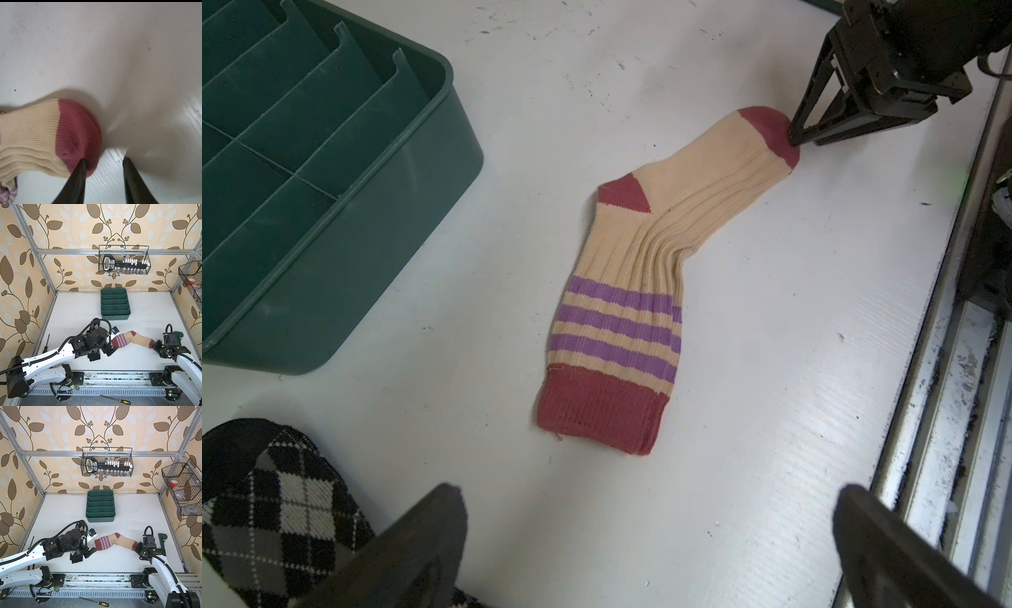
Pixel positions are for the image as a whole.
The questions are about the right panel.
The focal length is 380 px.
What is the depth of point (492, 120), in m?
0.36
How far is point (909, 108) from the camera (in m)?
0.26
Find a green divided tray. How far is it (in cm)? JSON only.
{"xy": [344, 280], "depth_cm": 25.8}
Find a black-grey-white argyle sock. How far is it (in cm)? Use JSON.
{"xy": [269, 516], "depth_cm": 23.2}
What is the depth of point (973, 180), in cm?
33.1
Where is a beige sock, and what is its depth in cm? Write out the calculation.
Location: (638, 258)
Edge pixels: (565, 435), (729, 114)
Span in the image = √((729 − 565)² + (435 − 114)²) = 360 px
True span ≈ 29.7 cm
Distance from the camera = focal length × true span ÷ span in the image = 380 × 29.7 ÷ 360 = 31.4 cm
